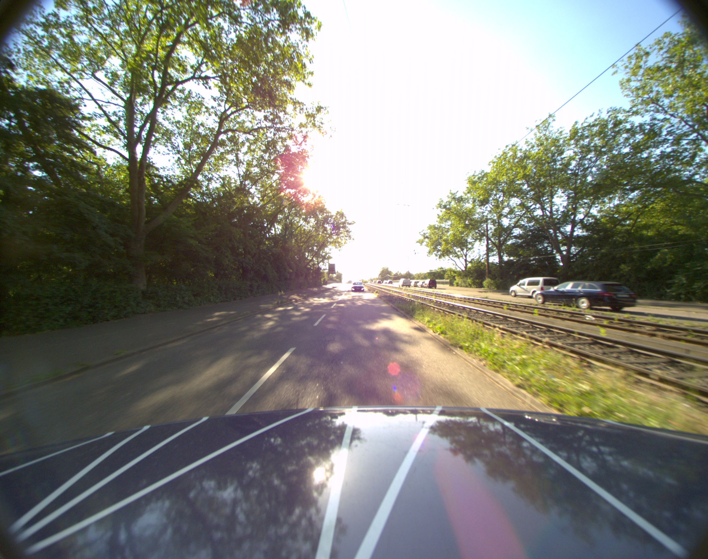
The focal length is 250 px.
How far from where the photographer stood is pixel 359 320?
404 inches

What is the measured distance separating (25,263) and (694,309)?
97.4 ft

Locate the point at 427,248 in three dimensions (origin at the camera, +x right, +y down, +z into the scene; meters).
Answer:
(15.51, -7.32, 53.70)

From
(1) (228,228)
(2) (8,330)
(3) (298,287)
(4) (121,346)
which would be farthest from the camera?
(3) (298,287)

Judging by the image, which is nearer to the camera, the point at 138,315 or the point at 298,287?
the point at 138,315

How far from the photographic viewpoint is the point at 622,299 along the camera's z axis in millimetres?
10607

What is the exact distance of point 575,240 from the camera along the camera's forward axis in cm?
2592

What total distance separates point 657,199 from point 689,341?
30.2 metres

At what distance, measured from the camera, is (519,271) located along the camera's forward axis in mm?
30058

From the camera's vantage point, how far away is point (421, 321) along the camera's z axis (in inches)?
342

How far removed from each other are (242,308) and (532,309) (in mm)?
16200

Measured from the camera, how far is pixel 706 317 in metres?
11.9

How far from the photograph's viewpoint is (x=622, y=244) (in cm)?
2055

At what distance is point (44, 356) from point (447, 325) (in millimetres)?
9902

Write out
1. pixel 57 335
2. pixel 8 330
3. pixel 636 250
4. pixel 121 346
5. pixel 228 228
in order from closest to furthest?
pixel 121 346, pixel 57 335, pixel 8 330, pixel 228 228, pixel 636 250

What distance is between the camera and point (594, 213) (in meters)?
27.8

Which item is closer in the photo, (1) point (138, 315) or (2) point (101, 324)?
(2) point (101, 324)

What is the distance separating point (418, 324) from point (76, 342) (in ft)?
33.1

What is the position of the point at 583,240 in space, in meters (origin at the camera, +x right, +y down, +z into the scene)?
(23.49, -4.32, 25.65)

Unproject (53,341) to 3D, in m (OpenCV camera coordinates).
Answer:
(-8.43, 1.66, 6.94)

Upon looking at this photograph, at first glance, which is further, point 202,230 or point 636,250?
point 636,250

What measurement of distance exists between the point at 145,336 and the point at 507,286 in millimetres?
36914

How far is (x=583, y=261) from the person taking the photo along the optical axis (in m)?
22.3
